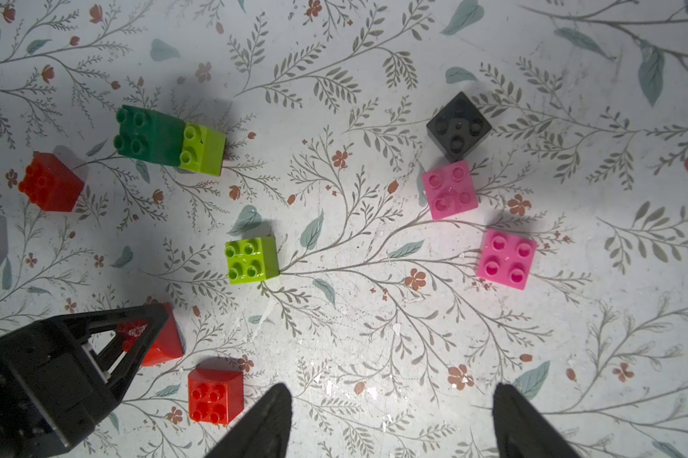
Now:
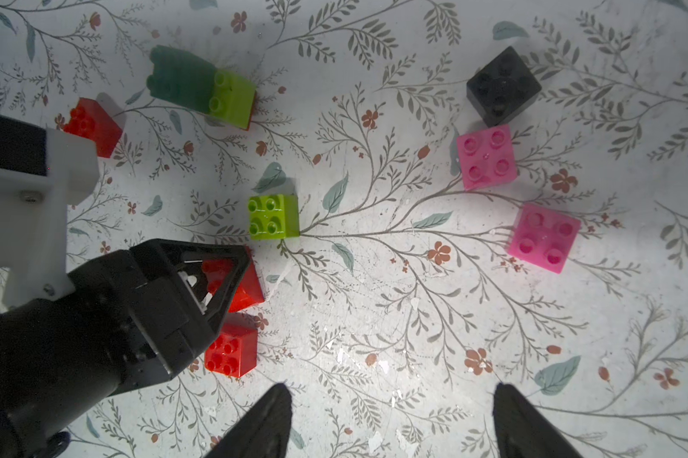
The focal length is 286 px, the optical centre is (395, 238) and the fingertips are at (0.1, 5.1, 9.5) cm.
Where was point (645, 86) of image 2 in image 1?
[578, 119]
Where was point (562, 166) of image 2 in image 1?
[517, 192]
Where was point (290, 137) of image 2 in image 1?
[263, 180]
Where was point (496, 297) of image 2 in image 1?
[471, 315]
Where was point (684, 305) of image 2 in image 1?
[630, 305]
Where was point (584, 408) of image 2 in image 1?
[557, 408]
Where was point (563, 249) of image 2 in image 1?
[524, 268]
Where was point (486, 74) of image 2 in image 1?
[443, 117]
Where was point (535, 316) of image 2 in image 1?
[507, 328]
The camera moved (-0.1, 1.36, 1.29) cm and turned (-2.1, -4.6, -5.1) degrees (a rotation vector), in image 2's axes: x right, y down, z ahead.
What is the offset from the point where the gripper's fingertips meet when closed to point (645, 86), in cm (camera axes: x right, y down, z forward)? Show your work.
Same point in image 1: (578, 119)
Lens distortion: small
Without the rotation = (578, 119) rotated by (2.1, 4.6, 5.1) degrees = (627, 118)
Disparity in y = 118 - 86 = 32 px
Pixels from centre = 118 - 238 = -120 px
Depth = (focal length × move down - pixels from centre × move ahead) / disparity = (286 × 1.36 - (-120) × 1.29) / 32 = (388.96 - (-154.8)) / 32 = 543.76 / 32 = 17.0 cm
Right of the camera ≈ 15.0 cm
Down from the camera ≈ -8.4 cm
Offset = (right, down, depth) - fingertips = (15.0, -8.4, 17.0) - (0.1, 5.1, 9.5) = (14.9, -13.5, 7.5) cm
Would closing now pinch that exact spot? no
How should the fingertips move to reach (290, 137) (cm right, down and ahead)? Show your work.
Same point in image 1: (263, 180)
Lens distortion: small, but non-square pixels can throw off triangulation
Depth by eye ≈ 23.2 cm
Right of the camera ≈ -8.5 cm
Down from the camera ≈ -7.6 cm
Offset = (right, down, depth) - fingertips = (-8.5, -7.6, 23.2) - (0.1, 5.1, 9.5) = (-8.6, -12.7, 13.7) cm
Would closing now pinch that exact spot? no
